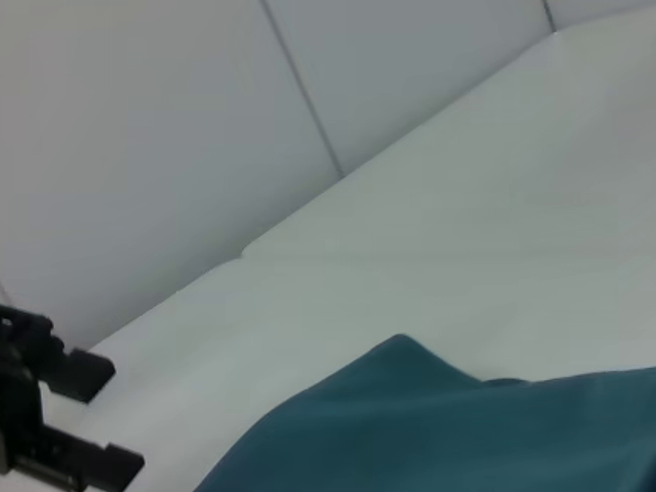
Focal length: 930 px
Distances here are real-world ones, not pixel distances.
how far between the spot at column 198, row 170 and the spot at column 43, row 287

~20.3 cm

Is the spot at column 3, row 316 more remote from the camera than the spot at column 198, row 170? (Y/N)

N

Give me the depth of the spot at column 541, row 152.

~83.4 cm

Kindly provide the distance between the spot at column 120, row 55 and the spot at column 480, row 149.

~37.6 cm

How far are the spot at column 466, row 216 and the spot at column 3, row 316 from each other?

~42.3 cm

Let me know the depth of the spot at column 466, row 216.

~76.4 cm

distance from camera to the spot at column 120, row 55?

~95.3 cm

